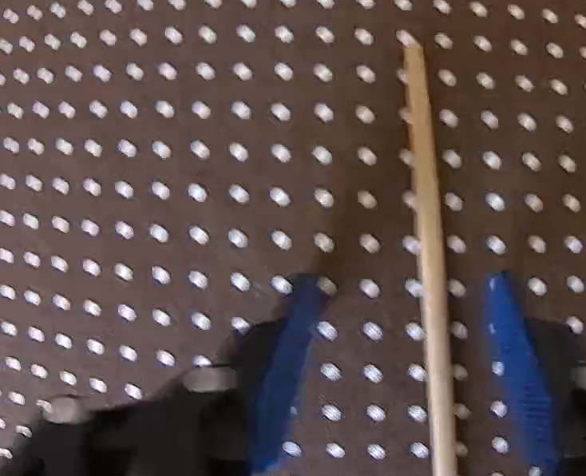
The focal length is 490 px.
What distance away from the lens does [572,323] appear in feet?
0.39

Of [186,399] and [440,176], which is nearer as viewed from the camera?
[186,399]

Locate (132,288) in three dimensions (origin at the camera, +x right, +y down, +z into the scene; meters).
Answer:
(-0.046, 0.015, 0.136)

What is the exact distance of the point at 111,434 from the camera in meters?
0.08

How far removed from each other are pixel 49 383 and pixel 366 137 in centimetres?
12.5

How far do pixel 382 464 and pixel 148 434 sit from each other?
7.7 centimetres

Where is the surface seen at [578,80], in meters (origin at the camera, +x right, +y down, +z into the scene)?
(0.082, -0.045, 0.120)

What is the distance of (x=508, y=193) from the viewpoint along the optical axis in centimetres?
12.3

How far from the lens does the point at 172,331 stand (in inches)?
5.28

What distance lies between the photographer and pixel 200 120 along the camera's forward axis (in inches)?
5.29

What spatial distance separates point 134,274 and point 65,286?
2.5cm

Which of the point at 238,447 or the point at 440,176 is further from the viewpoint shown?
the point at 440,176

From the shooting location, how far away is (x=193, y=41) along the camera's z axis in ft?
0.44

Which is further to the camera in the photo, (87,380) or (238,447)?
(87,380)

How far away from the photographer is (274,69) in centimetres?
13.2

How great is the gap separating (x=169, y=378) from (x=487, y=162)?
10.7 centimetres

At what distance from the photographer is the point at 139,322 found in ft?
0.45

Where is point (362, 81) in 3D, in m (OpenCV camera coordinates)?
(0.018, -0.043, 0.129)

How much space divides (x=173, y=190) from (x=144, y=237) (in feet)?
0.05

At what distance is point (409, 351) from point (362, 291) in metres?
0.02

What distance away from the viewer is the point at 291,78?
0.430ft
